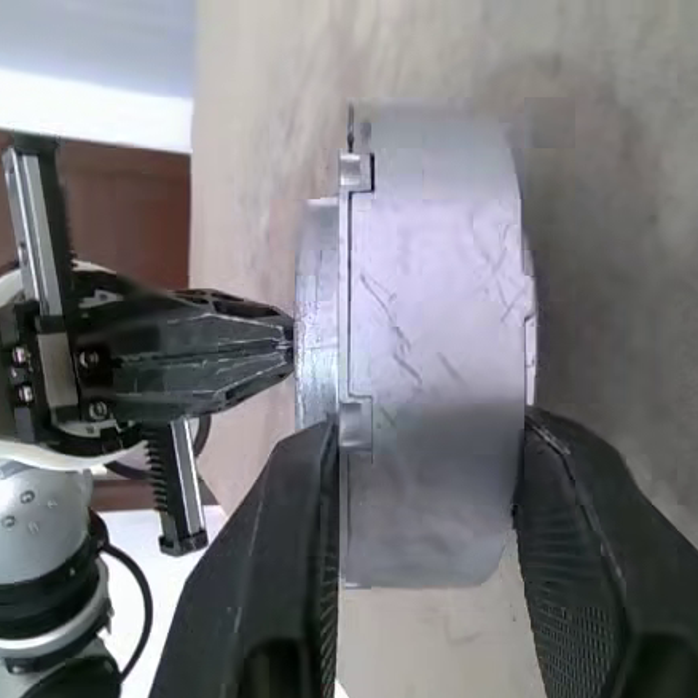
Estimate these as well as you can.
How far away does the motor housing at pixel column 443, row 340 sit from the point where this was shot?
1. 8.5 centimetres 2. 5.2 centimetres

1.

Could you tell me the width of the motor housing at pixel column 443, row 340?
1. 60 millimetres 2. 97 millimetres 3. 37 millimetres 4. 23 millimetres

3.

